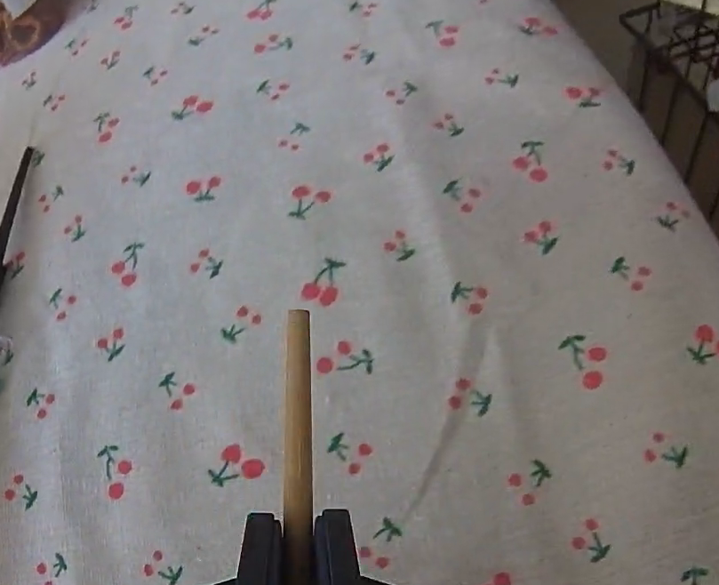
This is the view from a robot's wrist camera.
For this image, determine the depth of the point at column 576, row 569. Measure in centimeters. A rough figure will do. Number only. 16
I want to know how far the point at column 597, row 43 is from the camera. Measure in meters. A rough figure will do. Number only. 0.65
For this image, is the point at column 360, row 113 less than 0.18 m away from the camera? no
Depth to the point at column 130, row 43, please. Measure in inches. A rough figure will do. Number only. 12
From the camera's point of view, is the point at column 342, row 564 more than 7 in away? no
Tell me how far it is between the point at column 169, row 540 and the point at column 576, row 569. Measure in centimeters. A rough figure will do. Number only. 12
